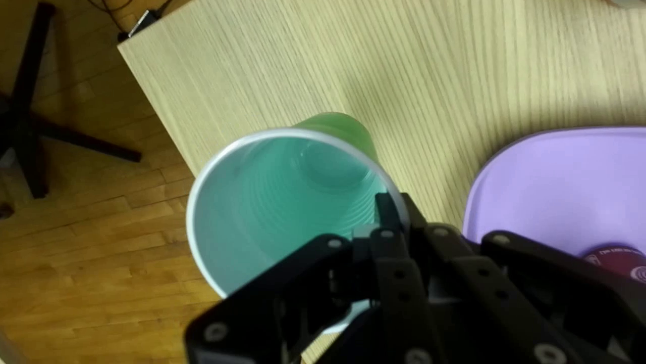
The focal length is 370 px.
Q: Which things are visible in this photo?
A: Cup, purple plate, dark red item, table, black gripper, wooden floor, black stand legs
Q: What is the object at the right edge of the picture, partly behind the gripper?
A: It is a light purple plate or tray with rounded corners.
Q: what is distance of pixel x=495, y=287 to the camera
Answer in a sentence.
A: Seen from the camera, pixel x=495, y=287 lies at a depth of 92 mm.
Q: Depth estimate for pixel x=297, y=239, please. Answer in a sentence.
A: Pixel x=297, y=239 sits 209 mm from the camera.
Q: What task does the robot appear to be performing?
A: Gripping or handling a cup
Q: which is nearer, the spot @ x=282, y=197 or pixel x=20, y=170
Answer in a sentence.
A: Measured from the camera, the closer of the spot @ x=282, y=197 and pixel x=20, y=170 is the spot @ x=282, y=197.
Q: How far from the spot @ x=282, y=197 is pixel x=391, y=209? Tell me briefly.
A: Straight-line distance, pixel x=391, y=209 to the spot @ x=282, y=197: 90 mm.
